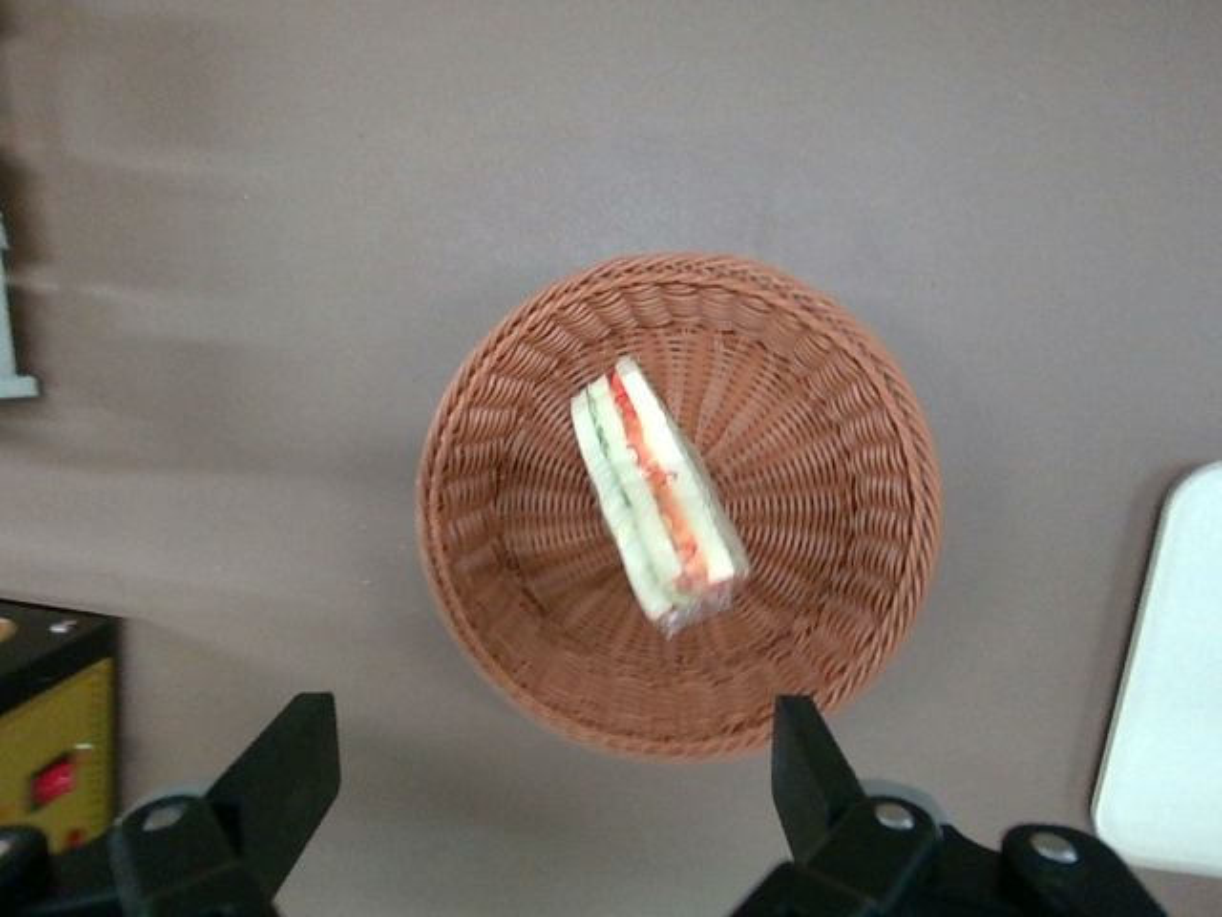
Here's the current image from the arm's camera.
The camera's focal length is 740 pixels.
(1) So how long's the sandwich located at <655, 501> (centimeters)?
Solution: I'd put the sandwich located at <655, 501> at 14.6 centimeters.
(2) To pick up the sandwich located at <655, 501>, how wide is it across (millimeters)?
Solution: About 56 millimeters, judging by the image.
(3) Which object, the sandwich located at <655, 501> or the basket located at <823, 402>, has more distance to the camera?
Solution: Probably the basket.
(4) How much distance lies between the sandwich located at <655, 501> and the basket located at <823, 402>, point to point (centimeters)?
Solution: It's about 13.9 centimeters.
